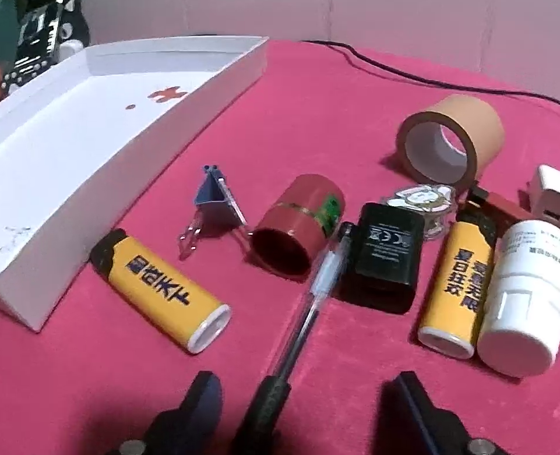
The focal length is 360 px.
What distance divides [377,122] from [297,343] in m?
0.192

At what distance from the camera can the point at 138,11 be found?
0.461 meters

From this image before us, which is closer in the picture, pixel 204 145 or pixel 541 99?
pixel 204 145

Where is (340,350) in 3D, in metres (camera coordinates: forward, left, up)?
(0.127, -0.022, -0.046)

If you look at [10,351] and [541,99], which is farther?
[541,99]

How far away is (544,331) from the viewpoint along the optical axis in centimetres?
9.2

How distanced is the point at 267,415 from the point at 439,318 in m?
0.071

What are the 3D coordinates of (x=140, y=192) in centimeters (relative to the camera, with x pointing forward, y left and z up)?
(19.8, 8.1, 2.2)

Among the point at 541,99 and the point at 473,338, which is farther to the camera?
the point at 541,99

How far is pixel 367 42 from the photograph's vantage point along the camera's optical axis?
1.328 feet

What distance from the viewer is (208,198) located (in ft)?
0.528

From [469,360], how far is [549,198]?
116 millimetres

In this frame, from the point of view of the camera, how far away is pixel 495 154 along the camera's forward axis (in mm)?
182

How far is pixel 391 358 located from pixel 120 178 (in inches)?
6.08

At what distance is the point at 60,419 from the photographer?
109mm

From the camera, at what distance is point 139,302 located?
139mm

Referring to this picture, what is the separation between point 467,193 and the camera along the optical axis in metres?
0.181

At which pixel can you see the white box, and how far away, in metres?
(37, 182), 0.225 metres
